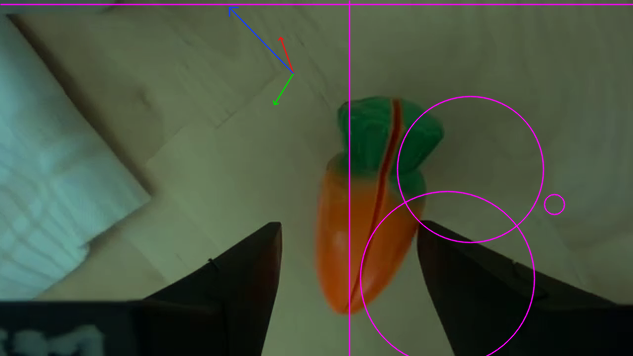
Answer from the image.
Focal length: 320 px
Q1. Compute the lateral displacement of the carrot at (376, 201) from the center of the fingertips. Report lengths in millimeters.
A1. 7 millimetres to the right.

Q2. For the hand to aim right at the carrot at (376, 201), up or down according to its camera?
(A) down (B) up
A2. B

